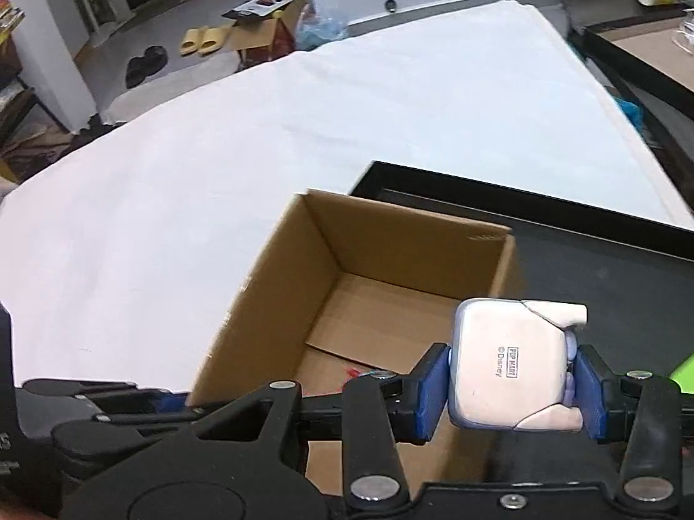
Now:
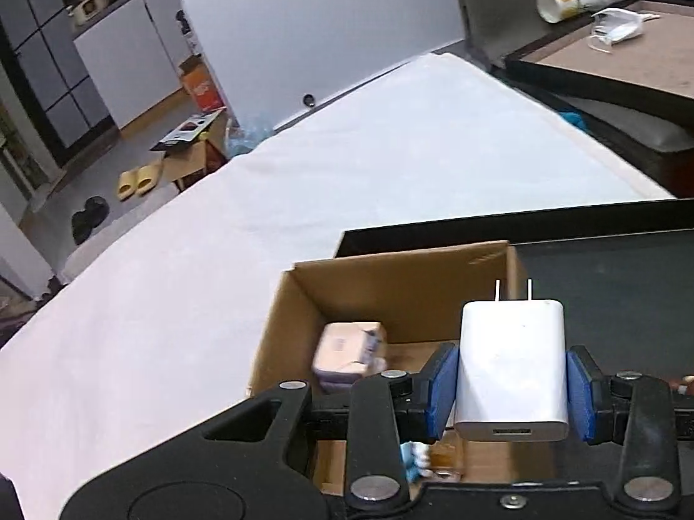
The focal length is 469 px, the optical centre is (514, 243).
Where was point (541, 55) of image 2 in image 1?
[621, 35]
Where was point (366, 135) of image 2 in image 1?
[426, 66]
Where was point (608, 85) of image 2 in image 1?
[674, 88]
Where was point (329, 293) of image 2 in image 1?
[335, 224]
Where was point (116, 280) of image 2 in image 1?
[150, 143]
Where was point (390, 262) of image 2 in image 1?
[396, 215]
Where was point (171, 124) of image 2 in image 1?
out of view
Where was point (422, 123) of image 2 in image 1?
[483, 70]
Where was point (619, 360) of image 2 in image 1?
hidden
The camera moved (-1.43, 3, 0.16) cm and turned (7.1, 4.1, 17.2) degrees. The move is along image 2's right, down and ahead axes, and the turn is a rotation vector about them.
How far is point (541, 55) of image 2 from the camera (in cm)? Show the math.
In image 1: (621, 35)
Lens distortion: too large to triangulate
Depth by eye ≈ 65.8 cm
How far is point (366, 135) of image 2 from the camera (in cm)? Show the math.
In image 1: (426, 66)
Lens distortion: too large to triangulate
Depth by eye ≈ 55.3 cm
